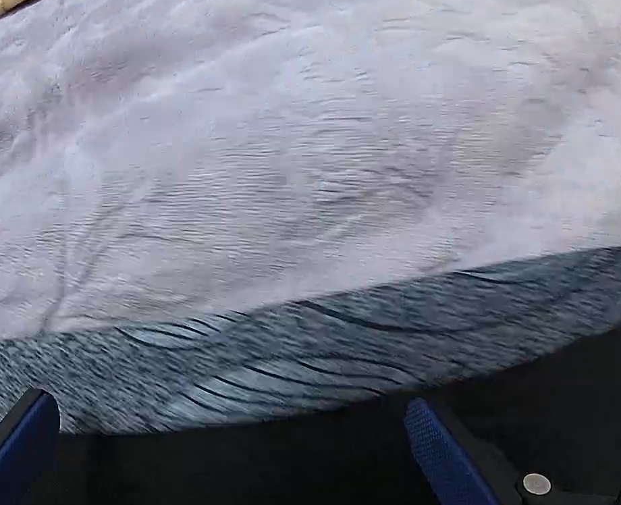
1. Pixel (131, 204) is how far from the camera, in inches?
About 5.5 in.
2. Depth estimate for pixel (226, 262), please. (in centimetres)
About 13.2 cm.
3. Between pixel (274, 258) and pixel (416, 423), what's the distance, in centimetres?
About 6.7 cm.
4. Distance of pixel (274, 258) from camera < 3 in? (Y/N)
N.
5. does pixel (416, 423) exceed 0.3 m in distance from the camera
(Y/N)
N.
